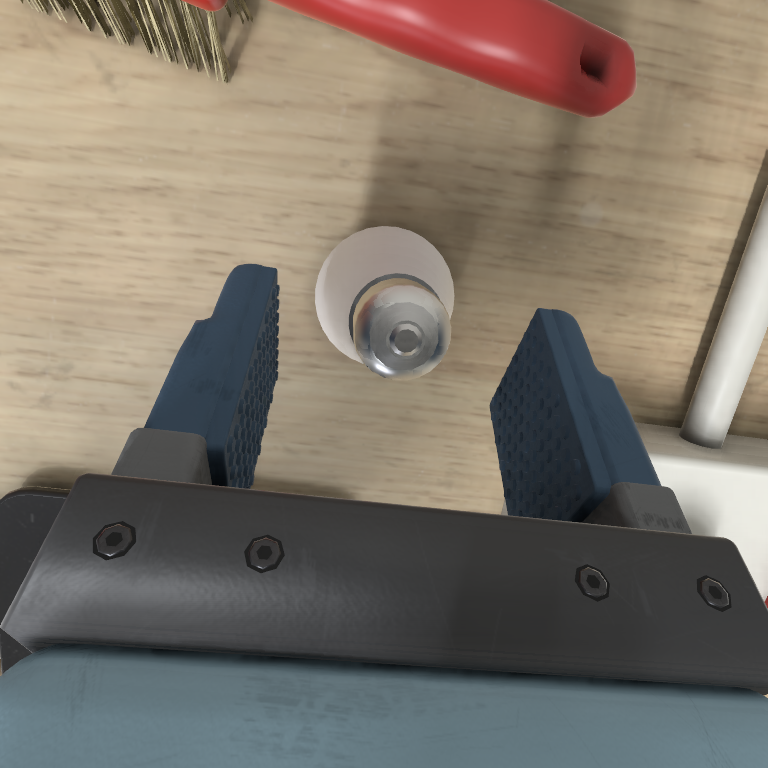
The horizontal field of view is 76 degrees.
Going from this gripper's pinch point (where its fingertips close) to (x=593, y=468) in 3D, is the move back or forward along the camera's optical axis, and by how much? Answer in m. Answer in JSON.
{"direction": "back", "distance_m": 0.043}

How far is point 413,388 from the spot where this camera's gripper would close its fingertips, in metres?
0.108

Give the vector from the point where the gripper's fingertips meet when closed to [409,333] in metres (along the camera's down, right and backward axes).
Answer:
(-0.002, 0.003, 0.009)

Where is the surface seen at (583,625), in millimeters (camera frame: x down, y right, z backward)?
(30, 25, -61)

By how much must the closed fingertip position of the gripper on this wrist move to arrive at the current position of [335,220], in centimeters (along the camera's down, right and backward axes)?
(-6.1, -2.5, -8.2)

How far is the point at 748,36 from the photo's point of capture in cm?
20.2

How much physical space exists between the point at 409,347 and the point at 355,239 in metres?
0.076

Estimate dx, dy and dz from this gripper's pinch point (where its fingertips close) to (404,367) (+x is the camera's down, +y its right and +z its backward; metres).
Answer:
(0.006, 0.002, 0.003)

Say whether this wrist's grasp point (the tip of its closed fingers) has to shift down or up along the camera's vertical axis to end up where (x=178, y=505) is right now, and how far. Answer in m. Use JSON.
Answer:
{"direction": "down", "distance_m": 0.026}

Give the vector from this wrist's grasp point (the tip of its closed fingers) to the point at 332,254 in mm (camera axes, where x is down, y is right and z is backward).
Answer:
(-39, -23, -56)

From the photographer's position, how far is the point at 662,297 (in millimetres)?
232

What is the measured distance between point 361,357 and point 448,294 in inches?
2.11

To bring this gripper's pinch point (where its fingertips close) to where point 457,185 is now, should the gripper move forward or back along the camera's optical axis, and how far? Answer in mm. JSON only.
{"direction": "forward", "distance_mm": 81}

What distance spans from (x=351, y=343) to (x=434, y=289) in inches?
1.19

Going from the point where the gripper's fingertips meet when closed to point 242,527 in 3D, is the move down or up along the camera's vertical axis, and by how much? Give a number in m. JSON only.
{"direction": "down", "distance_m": 0.029}

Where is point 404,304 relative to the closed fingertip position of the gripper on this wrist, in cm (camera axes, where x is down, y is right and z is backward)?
(-1.0, 0.2, 0.7)

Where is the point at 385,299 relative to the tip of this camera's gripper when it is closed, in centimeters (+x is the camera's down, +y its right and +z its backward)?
(-1.1, -0.3, 0.6)

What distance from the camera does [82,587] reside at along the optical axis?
0.055 m

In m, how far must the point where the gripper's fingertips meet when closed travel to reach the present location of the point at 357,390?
0.108

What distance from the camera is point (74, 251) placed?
0.210 metres
